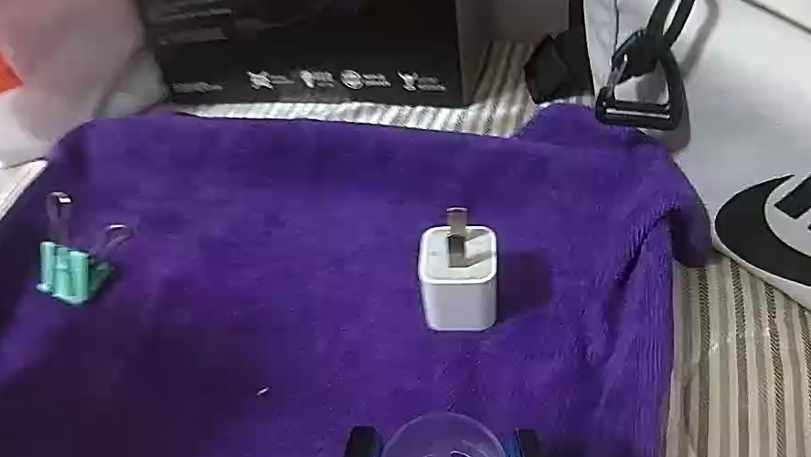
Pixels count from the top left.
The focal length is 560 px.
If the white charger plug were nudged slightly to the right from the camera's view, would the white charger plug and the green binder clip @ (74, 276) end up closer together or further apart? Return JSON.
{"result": "further apart"}
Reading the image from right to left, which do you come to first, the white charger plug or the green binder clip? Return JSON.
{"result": "the white charger plug"}
